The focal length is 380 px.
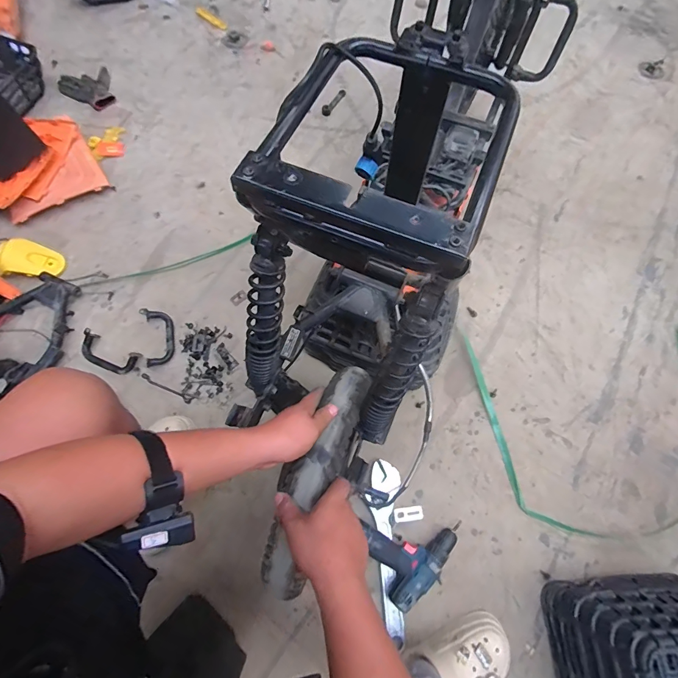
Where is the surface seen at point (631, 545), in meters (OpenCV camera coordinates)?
(0.626, 0.444, 0.822)

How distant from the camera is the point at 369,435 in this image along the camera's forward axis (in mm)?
605

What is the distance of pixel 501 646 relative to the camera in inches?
28.48

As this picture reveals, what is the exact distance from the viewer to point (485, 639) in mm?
720

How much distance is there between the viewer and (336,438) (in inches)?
20.68

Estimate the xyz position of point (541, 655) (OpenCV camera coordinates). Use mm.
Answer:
(396, 620, 751)

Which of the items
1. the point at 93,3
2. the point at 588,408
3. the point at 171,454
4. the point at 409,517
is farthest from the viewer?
the point at 93,3

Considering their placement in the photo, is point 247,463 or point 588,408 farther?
point 588,408

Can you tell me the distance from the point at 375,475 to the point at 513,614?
1.233 feet

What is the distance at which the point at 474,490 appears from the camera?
2.821ft

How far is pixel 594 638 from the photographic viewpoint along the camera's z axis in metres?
0.646

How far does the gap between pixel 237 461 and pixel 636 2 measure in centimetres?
215.2

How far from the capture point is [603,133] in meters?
1.215

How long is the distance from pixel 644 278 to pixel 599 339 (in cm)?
23.6

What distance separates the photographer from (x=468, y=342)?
3.156ft

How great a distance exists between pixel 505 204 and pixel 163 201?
40.80 inches

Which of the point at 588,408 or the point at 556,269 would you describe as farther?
the point at 556,269

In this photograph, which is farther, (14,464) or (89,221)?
(89,221)

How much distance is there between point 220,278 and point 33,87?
94.4 cm

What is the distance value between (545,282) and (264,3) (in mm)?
1422

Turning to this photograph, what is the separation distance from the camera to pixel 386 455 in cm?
90.4

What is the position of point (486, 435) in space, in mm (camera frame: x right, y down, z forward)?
(347, 225, 899)

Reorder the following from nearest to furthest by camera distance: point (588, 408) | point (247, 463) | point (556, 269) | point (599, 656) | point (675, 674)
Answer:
point (247, 463)
point (675, 674)
point (599, 656)
point (588, 408)
point (556, 269)
